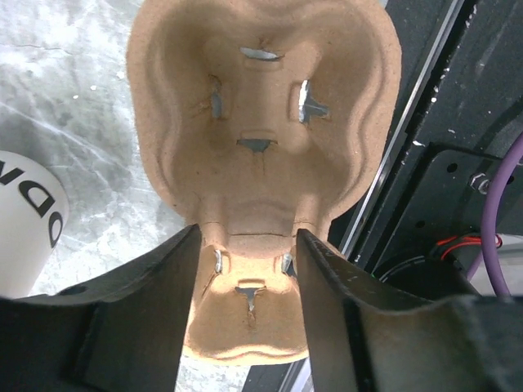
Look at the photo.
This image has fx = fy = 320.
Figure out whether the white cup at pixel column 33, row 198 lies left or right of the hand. Looks like left.
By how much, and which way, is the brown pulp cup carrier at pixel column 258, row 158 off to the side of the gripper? Estimate: 0.4 cm to the right.
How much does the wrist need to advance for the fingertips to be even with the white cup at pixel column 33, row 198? About 1.6 cm.
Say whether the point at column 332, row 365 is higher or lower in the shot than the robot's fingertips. The point at column 332, row 365 is lower in the shot.
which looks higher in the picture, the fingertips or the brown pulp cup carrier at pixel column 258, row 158 The brown pulp cup carrier at pixel column 258, row 158 is higher in the picture.
